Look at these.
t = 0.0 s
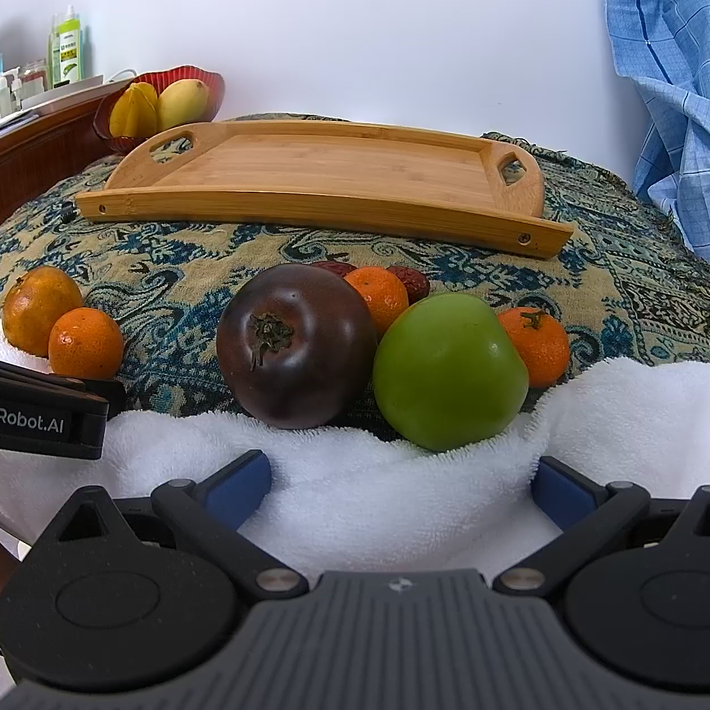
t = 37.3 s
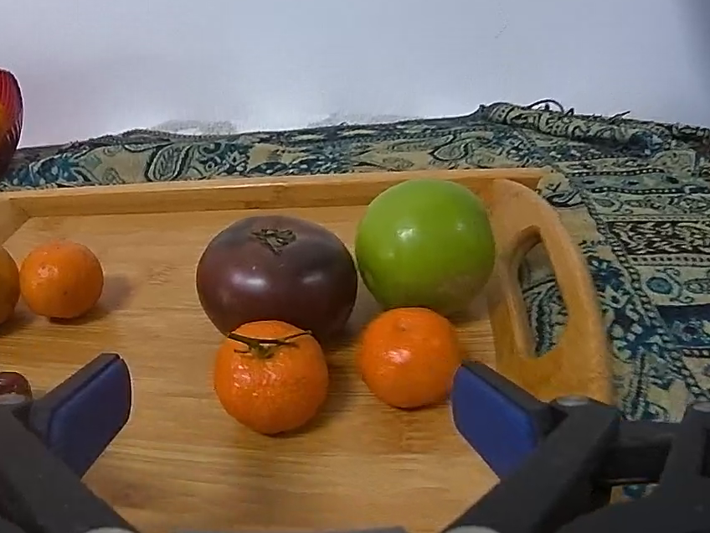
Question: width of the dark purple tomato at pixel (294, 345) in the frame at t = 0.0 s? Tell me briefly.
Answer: 6.2 cm wide.

